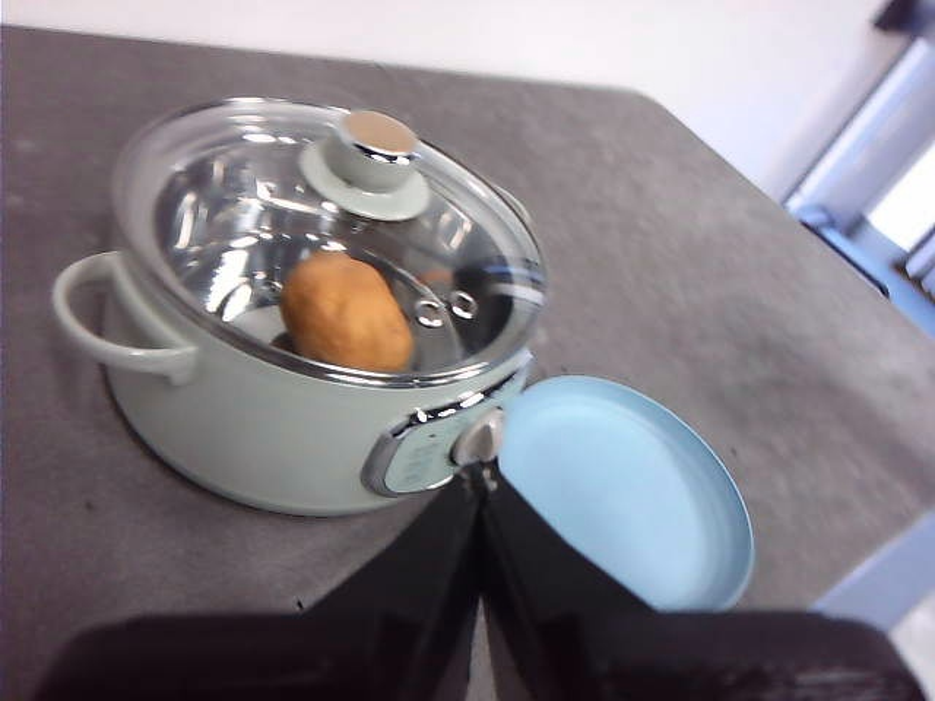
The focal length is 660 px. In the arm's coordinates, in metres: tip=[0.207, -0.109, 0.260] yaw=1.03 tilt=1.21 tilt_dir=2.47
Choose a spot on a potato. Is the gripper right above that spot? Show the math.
Potato: pixel (346, 310)
Going straight down, the gripper lands: below the image
Error right in the image ≈ -0.029 m
Error up in the image ≈ 0.210 m
Image right, in the arm's axes = (cos(yaw), sin(yaw)) = (cos(1.03), sin(1.03)) = (0.515, 0.857)
Image up, in the arm's axes = (-sin(yaw), cos(yaw)) = (-0.857, 0.515)
Move = error right * image right + error up * image up = -0.029 * (0.515, 0.857) + 0.210 * (-0.857, 0.515) = (-0.195, 0.083) m
Goal = tip + move = (0.207, -0.109) + (-0.195, 0.083) = (0.012, -0.026) m
Length of the move = sqrt((-0.195)^2 + 0.083^2) = 0.212 m
Lined up (within 0.02 m)? 0.212 >= 0.02, so no
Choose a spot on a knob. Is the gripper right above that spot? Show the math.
Knob: pixel (377, 146)
Going straight down, the gripper lands: below the image
Error right in the image ≈ -0.035 m
Error up in the image ≈ 0.235 m
Image right, in the arm's axes = (cos(yaw), sin(yaw)) = (cos(1.03), sin(1.03)) = (0.515, 0.857)
Image up, in the arm's axes = (-sin(yaw), cos(yaw)) = (-0.857, 0.515)
Move = error right * image right + error up * image up = -0.035 * (0.515, 0.857) + 0.235 * (-0.857, 0.515) = (-0.219, 0.091) m
Goal = tip + move = (0.207, -0.109) + (-0.219, 0.091) = (-0.012, -0.018) m
Length of the move = sqrt((-0.219)^2 + 0.091^2) = 0.237 m
Lined up (within 0.02 m)? 0.237 >= 0.02, so no
